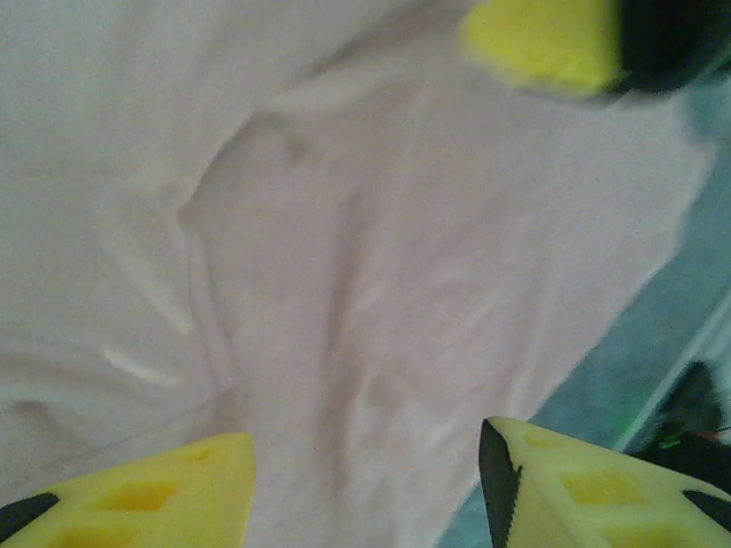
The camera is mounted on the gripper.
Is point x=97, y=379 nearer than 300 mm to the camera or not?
Yes
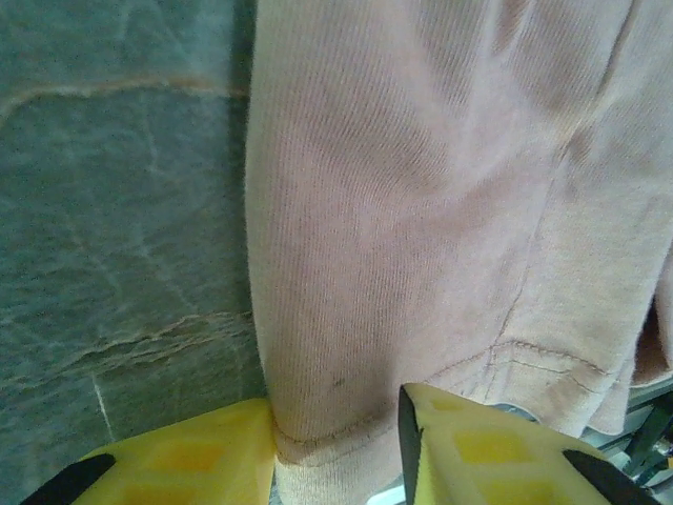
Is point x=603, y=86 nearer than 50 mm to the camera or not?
No
